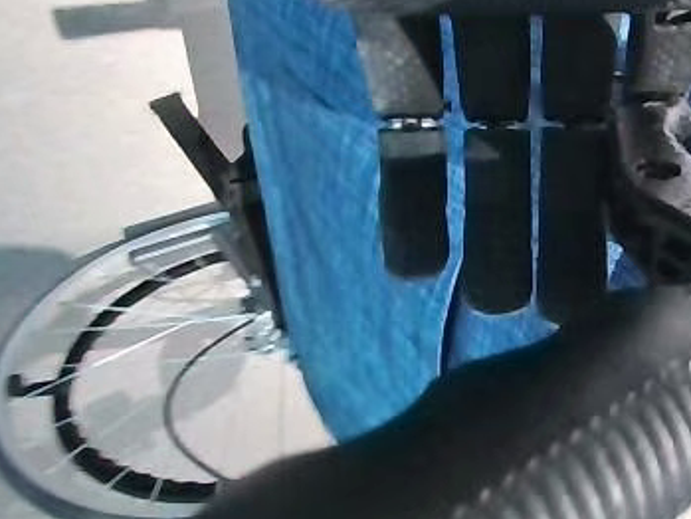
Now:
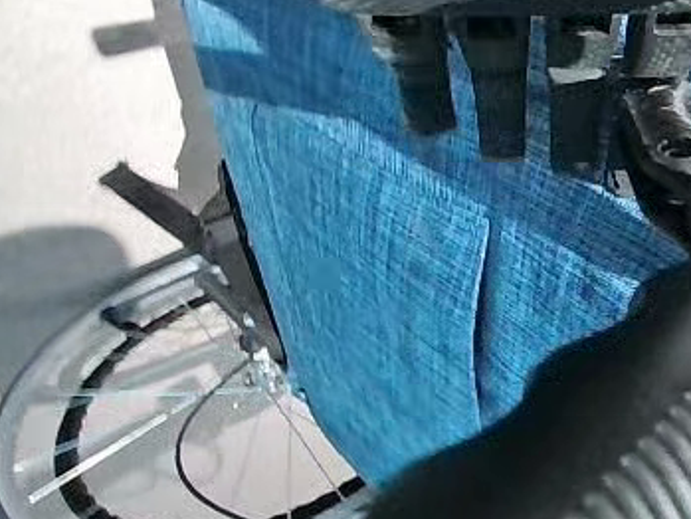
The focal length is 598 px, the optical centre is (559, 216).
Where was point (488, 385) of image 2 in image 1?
out of view
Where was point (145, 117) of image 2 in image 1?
hidden
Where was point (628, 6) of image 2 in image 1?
on the gripper
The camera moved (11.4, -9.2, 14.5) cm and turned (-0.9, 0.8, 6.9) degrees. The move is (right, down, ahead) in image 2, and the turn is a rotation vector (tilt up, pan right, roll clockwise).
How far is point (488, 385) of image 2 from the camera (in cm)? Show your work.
Same point in image 1: out of view, so can't triangulate
Estimated depth ≈ 22.2 cm
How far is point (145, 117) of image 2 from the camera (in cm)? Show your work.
Same point in image 1: hidden, so can't triangulate
Estimated depth ≈ 73.4 cm
